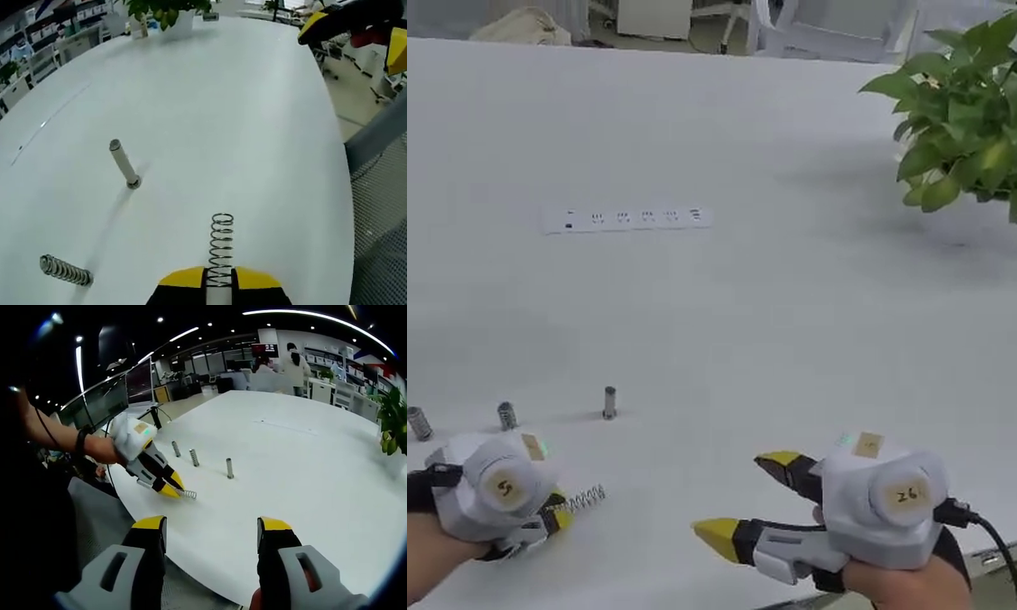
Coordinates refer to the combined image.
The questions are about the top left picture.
1. Is it the case that the small coil spring near (220, 241) is closer to the camera than the point at (255, 68)?
A) Yes
B) No
A
2. Where along the depth axis is the bare metal pin near (124, 162), counting from the camera?
A) 16.8 cm
B) 24.6 cm
C) 11.5 cm
A
3. Guess how far the point at (164, 142) is from the lens.
A) 23.7 cm
B) 12.2 cm
A
4. So how far away from us is the point at (344, 282) in this picture?
A) 5.3 cm
B) 10.5 cm
B
5. how far is the bare metal pin near (124, 162) from the small coil spring near (220, 241) in real life
A) 11.3 cm
B) 20.0 cm
A
6. What's the depth to the point at (136, 163)?
A) 14.6 cm
B) 21.5 cm
B
7. Along the viewing direction, how far away is the point at (311, 85)?
A) 20.0 cm
B) 35.7 cm
C) 63.8 cm
D) 11.2 cm
B
8. how far is it the point at (311, 85) to the point at (164, 142)
A) 63.5 cm
B) 33.9 cm
C) 119.2 cm
B
